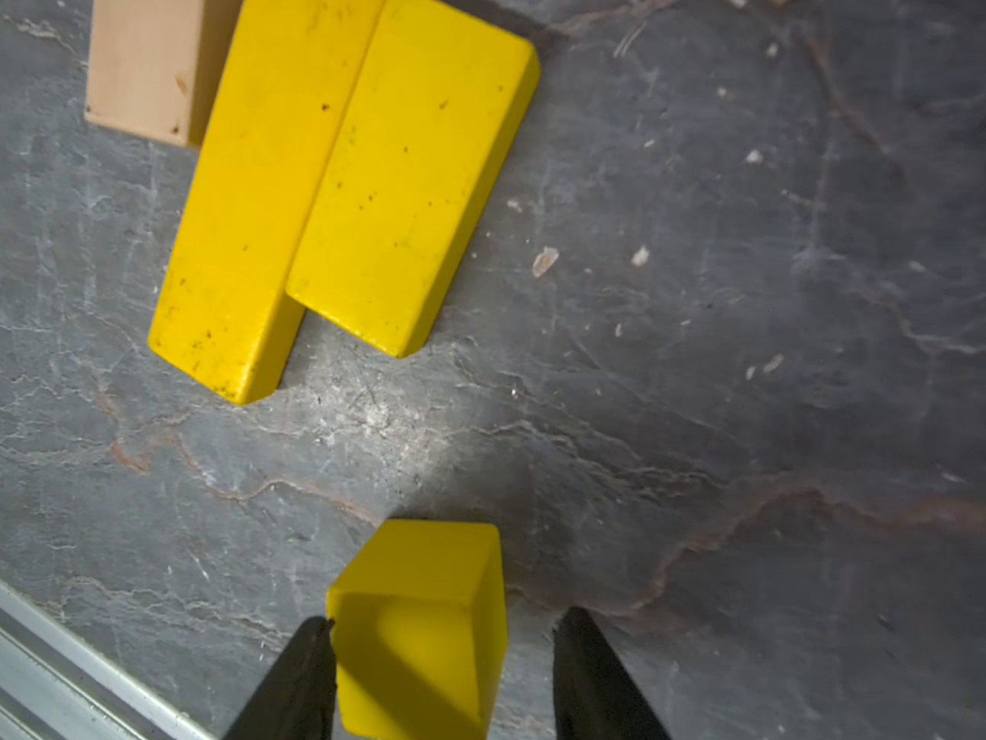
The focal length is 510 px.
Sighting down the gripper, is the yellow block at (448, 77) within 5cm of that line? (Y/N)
N

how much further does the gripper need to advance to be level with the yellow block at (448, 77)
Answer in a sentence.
Ignoring sideways offset, the yellow block at (448, 77) is ahead of the fingertips along the approach axis by 2in.

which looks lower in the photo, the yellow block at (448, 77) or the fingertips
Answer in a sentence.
In the photo, the fingertips appear lower than the yellow block at (448, 77).

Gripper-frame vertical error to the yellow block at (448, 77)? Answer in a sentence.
The TCP, moving up or down in gripper coordinates to center on the yellow block at (448, 77), needs to go 4in up.

